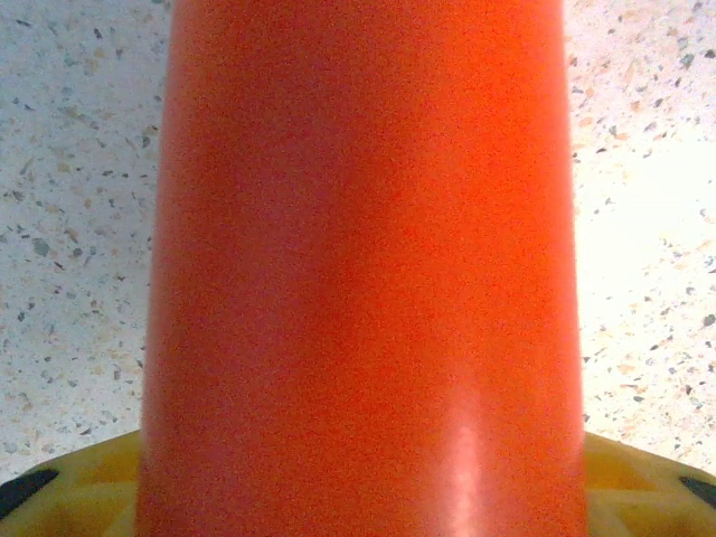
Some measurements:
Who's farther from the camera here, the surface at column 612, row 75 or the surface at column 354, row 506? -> surface at column 612, row 75
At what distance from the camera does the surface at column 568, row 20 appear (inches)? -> 4.2
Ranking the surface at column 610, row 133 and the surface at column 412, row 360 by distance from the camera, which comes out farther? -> surface at column 610, row 133
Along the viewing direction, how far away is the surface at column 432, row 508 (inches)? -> 1.7
